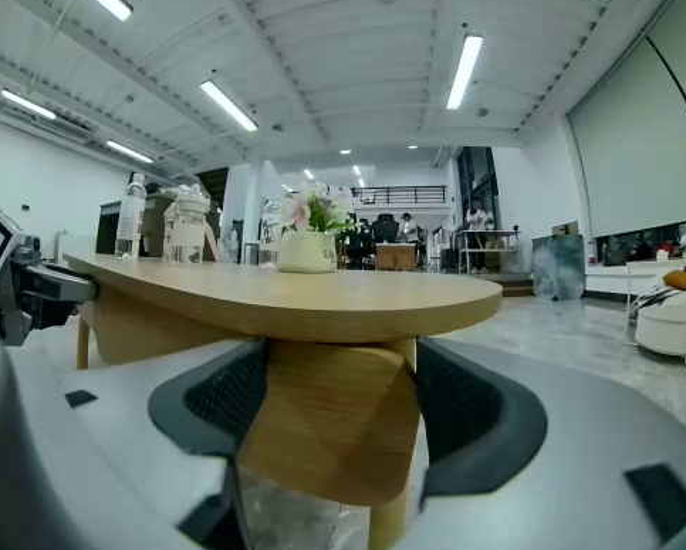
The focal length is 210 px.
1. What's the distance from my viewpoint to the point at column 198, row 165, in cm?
416
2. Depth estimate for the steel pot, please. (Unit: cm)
Not in frame.
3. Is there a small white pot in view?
Yes.
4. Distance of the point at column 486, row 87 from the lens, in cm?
195
